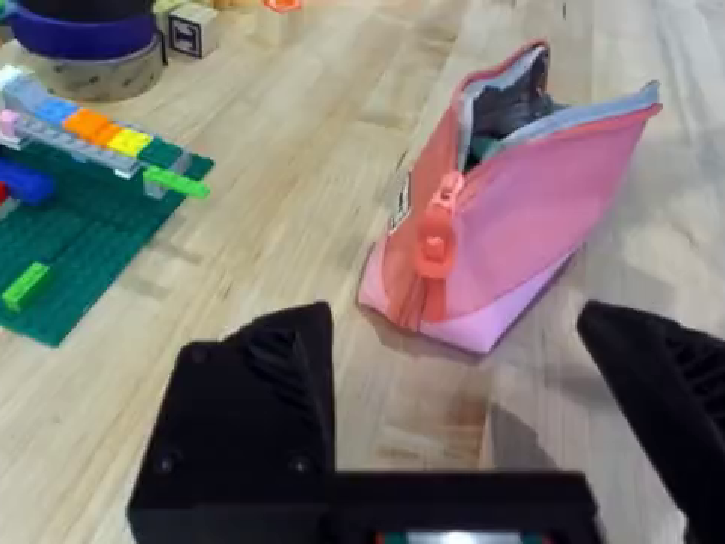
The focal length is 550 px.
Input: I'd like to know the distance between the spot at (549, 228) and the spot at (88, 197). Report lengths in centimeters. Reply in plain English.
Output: The direct distance between the spot at (549, 228) and the spot at (88, 197) works out to 26.0 cm.
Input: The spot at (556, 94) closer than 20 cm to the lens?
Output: Nope.
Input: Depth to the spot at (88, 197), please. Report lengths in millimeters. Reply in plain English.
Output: The spot at (88, 197) sits 309 mm from the camera.
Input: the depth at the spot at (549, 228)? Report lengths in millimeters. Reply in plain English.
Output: Seen from the camera, the spot at (549, 228) lies at a depth of 306 mm.
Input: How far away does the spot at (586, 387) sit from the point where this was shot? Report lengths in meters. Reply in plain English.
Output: The depth of the spot at (586, 387) is 0.293 m.
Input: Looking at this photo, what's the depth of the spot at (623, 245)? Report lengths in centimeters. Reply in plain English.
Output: The spot at (623, 245) has a depth from the camera of 38.1 cm.
